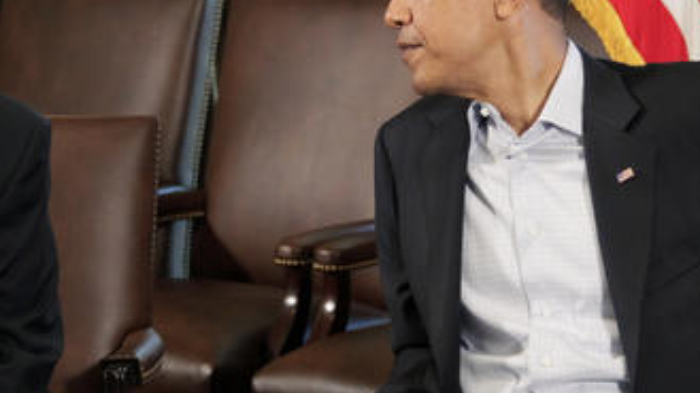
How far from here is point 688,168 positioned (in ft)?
7.54

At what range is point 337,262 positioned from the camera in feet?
11.2

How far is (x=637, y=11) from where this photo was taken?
3.63 m

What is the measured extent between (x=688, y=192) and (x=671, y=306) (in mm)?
147

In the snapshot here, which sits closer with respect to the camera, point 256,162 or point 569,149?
point 569,149

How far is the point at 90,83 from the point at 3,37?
337mm

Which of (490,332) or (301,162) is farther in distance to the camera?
(301,162)

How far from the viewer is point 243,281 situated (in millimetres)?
4036

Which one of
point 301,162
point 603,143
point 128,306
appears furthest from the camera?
point 301,162

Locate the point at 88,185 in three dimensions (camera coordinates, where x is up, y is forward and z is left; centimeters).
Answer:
(2, 280, 41)

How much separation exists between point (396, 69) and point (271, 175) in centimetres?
36

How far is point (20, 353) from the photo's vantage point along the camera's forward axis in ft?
8.17

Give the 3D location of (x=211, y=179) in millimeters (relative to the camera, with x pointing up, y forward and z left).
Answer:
(38, 4055, 311)

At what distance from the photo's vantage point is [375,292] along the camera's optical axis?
3.79 metres

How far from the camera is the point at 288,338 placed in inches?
137

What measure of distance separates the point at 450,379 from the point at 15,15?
2.42 meters

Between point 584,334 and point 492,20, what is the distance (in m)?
0.43

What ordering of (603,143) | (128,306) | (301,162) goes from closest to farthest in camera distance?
(603,143) → (128,306) → (301,162)

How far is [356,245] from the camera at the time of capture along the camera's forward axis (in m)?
3.47

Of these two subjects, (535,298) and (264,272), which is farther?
(264,272)

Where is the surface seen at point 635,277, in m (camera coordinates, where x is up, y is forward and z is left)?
(-0.10, 2.26, -0.35)

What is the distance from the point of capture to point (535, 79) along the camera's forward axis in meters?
2.41

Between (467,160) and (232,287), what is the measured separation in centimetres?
150
